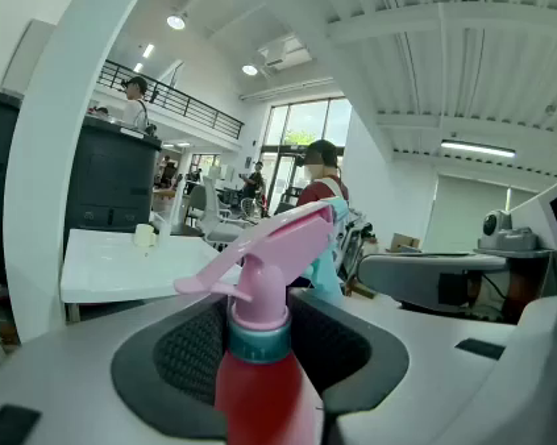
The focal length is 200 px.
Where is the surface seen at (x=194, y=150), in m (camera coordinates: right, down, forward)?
(-3.171, -2.694, 6.750)

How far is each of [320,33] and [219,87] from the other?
579.4 centimetres

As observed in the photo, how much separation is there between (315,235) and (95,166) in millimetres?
1111

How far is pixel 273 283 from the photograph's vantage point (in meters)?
0.08

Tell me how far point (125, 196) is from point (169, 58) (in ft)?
21.54

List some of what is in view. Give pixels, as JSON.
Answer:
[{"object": "spray bottle", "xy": [256, 389]}]

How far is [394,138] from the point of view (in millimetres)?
3642

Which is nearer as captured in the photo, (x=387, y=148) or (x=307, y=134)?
(x=387, y=148)

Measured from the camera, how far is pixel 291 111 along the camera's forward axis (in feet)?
20.23

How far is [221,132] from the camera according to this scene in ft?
21.43

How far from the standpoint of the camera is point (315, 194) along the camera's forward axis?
43.15 inches

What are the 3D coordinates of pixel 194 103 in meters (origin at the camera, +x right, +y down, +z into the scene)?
(-2.707, -3.876, 5.397)

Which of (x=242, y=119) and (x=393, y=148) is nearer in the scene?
(x=393, y=148)

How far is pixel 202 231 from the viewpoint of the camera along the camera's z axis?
1656 millimetres

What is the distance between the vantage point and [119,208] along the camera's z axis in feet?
2.88

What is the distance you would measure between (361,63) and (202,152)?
21.367ft

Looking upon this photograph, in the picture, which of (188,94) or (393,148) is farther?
(188,94)

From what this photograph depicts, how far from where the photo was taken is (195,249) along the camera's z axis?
103.1 centimetres
